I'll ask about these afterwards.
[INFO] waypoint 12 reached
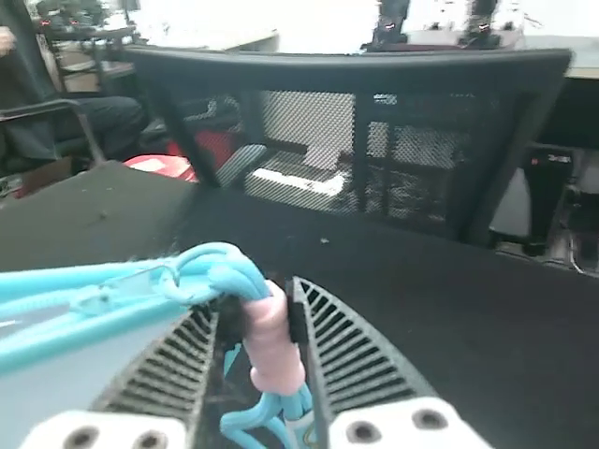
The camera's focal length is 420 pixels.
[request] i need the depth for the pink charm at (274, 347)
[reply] Approx. 135 mm.
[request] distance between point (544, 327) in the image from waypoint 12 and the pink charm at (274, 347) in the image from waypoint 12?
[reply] Approx. 291 mm.
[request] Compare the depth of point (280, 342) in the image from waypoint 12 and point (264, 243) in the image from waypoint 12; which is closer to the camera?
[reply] Point (280, 342) in the image from waypoint 12.
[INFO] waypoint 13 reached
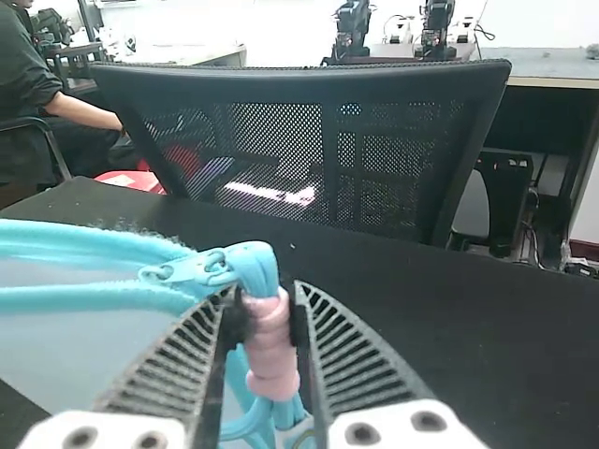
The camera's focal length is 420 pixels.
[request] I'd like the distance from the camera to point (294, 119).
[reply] Approx. 449 mm.
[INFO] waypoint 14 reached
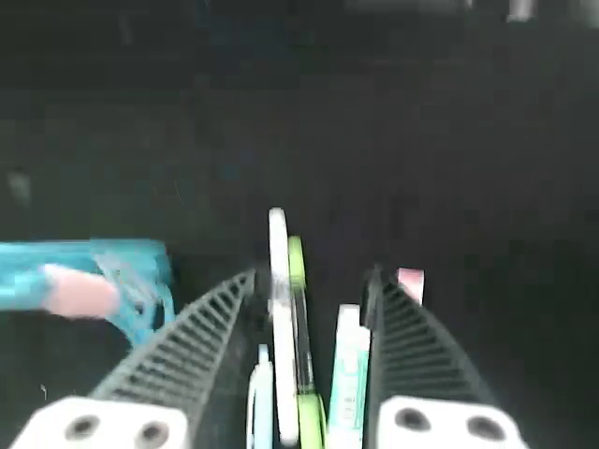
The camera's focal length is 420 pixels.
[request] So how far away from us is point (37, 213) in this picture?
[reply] Approx. 316 mm.
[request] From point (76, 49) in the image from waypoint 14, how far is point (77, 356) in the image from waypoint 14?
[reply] Approx. 264 mm.
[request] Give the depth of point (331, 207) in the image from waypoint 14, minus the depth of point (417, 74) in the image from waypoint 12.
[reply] -72 mm.
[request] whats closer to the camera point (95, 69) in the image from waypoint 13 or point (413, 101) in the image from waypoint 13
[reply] Point (413, 101) in the image from waypoint 13.
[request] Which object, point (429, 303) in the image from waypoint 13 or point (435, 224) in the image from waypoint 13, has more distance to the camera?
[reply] Point (435, 224) in the image from waypoint 13.
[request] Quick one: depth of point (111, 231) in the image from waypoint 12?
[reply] Approx. 499 mm.
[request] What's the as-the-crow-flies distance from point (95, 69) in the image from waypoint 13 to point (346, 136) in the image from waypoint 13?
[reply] Approx. 302 mm.
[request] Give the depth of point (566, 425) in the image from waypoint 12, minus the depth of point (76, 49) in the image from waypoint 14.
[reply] -98 mm.
